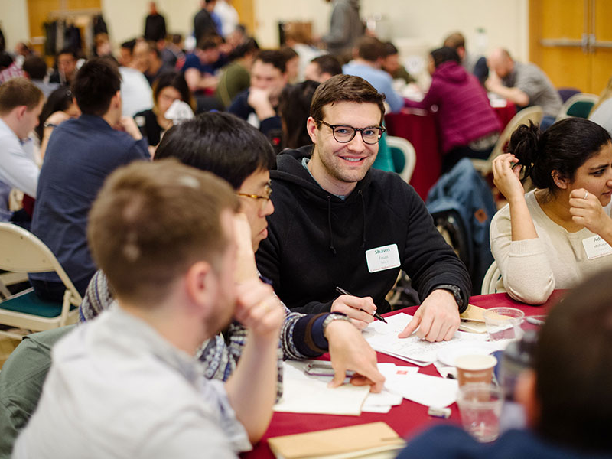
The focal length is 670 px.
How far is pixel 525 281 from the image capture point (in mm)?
2020

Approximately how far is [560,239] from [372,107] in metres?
0.78

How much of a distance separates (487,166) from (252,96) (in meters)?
2.15

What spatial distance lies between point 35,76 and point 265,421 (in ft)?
21.6

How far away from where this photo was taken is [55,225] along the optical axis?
3.17 metres

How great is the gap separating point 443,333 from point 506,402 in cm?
80

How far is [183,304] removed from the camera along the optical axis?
3.12 ft

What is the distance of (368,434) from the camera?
1251 millimetres

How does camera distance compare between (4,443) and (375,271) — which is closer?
(4,443)

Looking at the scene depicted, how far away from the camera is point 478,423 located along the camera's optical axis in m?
1.26

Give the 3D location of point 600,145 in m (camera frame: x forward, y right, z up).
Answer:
(2.22, 0.98, 0.28)

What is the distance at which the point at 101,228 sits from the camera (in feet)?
3.05

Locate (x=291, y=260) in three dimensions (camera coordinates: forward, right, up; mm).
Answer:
(2161, -48, -100)

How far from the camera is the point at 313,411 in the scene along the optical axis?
1.38 metres

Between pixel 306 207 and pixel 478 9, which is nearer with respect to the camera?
pixel 306 207

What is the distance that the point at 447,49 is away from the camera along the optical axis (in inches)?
245

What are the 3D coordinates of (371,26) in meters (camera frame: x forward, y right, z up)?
(11.04, 1.08, 3.36)

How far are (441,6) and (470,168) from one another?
7.71 m

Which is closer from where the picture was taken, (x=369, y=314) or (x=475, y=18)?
(x=369, y=314)

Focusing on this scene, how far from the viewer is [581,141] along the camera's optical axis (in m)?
2.22

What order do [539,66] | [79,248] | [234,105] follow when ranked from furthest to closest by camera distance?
[539,66]
[234,105]
[79,248]

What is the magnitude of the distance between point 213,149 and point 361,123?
0.89 m

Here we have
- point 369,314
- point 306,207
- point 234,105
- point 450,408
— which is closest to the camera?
point 450,408
